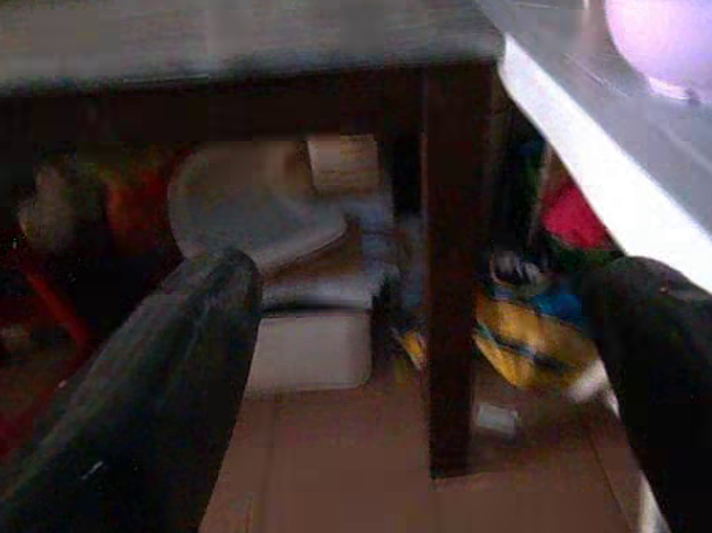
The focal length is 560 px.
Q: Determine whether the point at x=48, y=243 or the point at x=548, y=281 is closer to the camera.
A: point at x=548, y=281
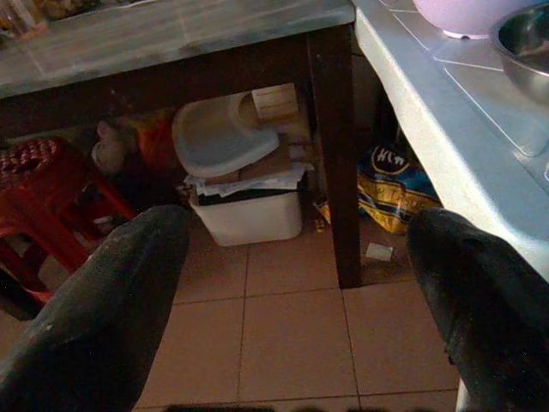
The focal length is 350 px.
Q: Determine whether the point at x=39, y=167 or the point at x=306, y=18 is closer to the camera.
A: point at x=306, y=18
